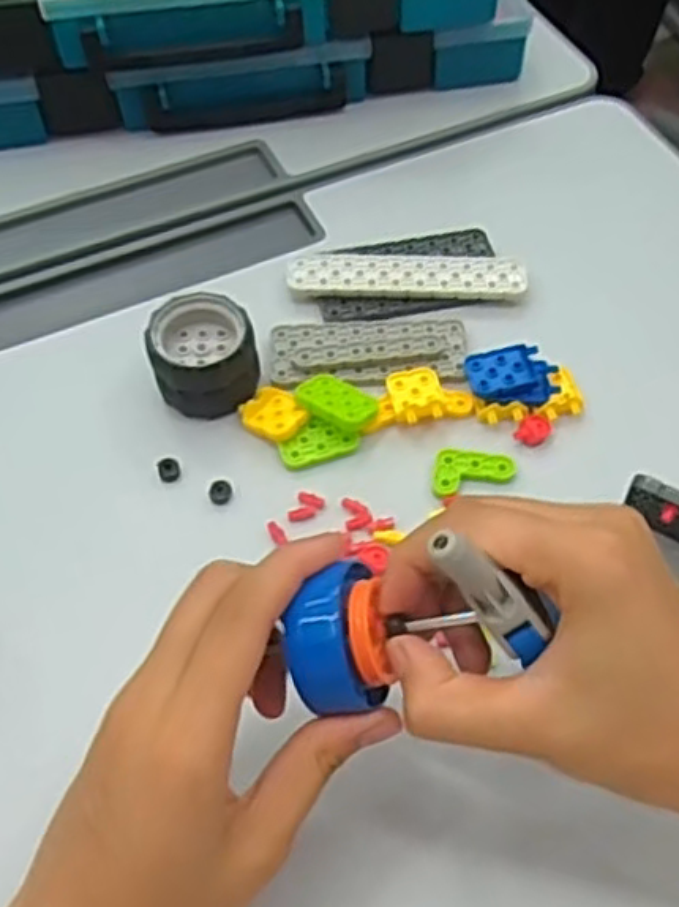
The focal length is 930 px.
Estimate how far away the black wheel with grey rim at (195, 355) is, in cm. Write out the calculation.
Endpoints: (202, 291), (202, 419)
Actual span: about 6.1 cm
Span in the image = 419 - 291 = 128 px
Distance = focal length * actual span / span in the image = 930 * 6.1 / 128 = 44.3 cm
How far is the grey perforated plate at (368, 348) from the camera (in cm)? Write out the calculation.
Endpoints: (268, 356), (468, 347)
Actual span: about 10.0 cm
Span in the image = sqrt((468 - 268)^2 + (356 - 347)^2) = 200 px
Distance = focal length * actual span / span in the image = 930 * 10.0 / 200 = 46.5 cm
